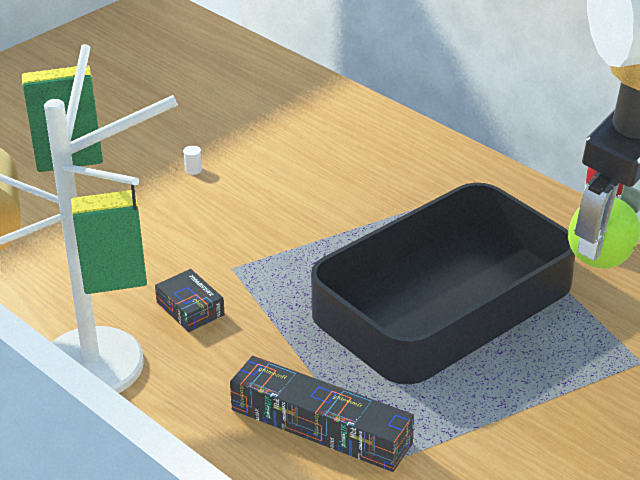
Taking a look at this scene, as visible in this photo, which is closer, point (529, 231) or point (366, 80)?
point (529, 231)

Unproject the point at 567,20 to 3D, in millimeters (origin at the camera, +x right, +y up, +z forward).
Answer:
(334, 296, 1925)

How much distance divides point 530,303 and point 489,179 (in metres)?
0.27

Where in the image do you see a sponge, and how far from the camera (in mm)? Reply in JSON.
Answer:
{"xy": [62, 90], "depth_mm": 1429}

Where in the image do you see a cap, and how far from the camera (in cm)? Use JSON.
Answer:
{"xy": [192, 160], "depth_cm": 180.7}

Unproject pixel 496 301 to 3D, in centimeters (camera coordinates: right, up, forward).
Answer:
(18.9, -6.6, 152.7)

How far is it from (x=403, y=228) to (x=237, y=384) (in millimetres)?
311

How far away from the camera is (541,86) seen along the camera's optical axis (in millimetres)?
2014

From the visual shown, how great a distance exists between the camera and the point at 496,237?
170.1 cm

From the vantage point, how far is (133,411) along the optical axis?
842 mm

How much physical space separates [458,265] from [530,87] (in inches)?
18.35

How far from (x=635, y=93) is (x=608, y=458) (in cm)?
36.7

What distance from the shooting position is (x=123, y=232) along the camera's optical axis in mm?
1230

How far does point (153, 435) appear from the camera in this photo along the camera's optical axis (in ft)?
2.71

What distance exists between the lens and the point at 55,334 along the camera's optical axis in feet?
5.17

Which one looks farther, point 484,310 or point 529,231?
point 529,231

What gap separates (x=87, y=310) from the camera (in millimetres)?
1474

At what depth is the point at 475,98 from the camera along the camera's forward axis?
2.12 metres

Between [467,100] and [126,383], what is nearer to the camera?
[126,383]
